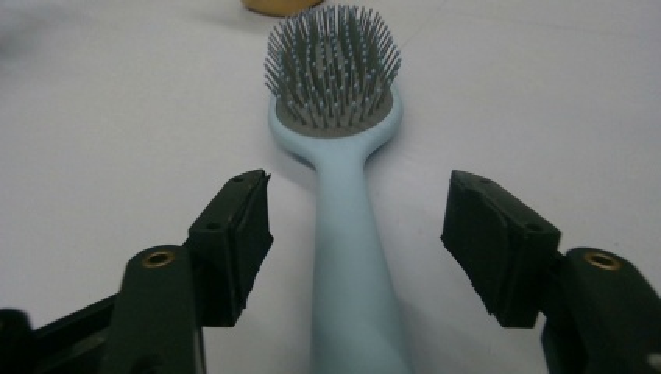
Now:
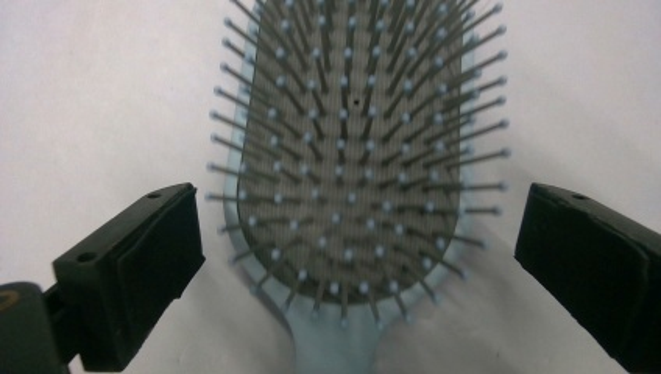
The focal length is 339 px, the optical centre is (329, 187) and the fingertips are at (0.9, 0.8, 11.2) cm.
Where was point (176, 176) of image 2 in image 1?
[248, 163]
